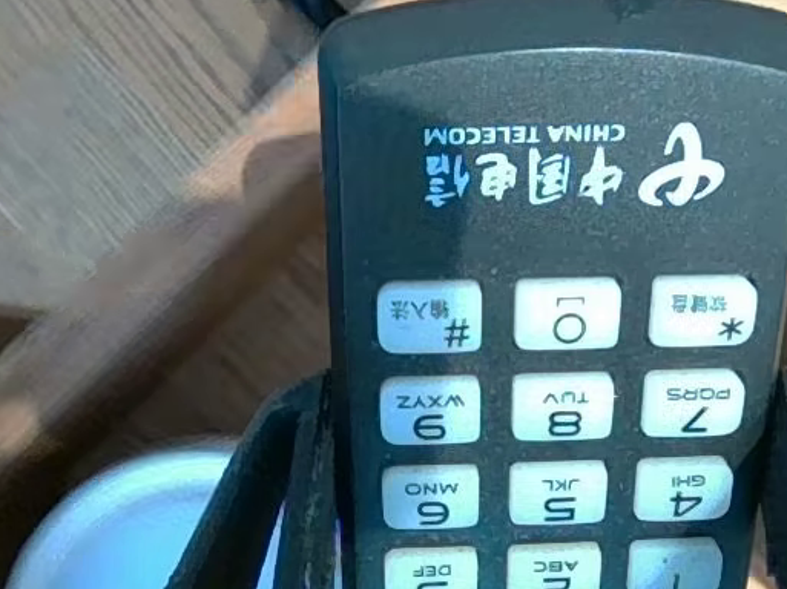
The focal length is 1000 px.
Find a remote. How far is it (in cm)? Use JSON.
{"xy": [571, 321], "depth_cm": 10.1}
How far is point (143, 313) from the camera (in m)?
0.175
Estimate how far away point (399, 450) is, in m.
0.106
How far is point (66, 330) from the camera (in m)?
0.174
